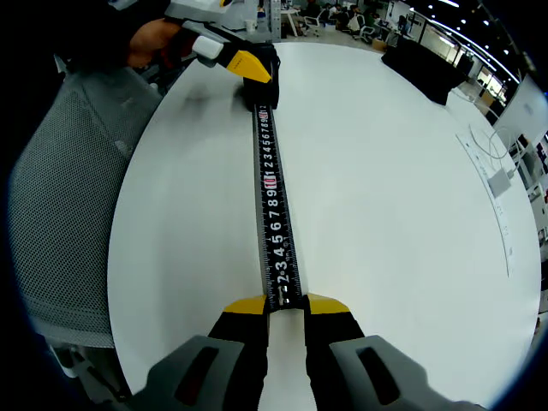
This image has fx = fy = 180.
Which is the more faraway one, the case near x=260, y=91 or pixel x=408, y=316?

case near x=260, y=91

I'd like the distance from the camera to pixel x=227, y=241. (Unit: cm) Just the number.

14.2

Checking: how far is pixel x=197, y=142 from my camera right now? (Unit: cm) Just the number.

19.1

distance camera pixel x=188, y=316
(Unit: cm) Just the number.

11.6

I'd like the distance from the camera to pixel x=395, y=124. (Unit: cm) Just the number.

20.2

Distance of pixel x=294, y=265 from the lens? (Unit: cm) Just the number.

12.0

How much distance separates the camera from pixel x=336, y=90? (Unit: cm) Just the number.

23.3

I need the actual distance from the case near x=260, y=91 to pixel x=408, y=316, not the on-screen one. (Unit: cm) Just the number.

27.9

